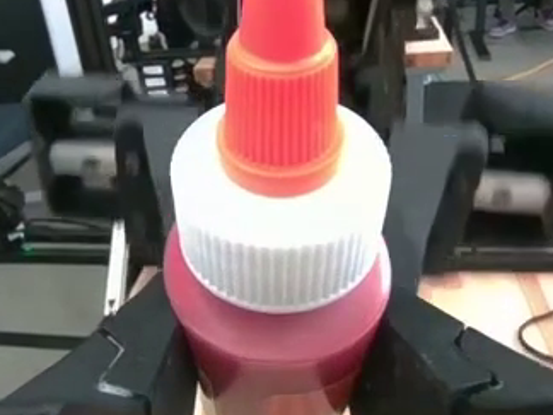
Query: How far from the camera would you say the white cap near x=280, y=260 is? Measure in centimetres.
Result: 6.4 cm
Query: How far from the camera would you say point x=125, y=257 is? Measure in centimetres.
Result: 77.7 cm
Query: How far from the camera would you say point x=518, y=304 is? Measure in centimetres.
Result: 70.2 cm
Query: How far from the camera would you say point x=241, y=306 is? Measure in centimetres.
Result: 7.2 cm
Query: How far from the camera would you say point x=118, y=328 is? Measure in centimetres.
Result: 7.4 cm
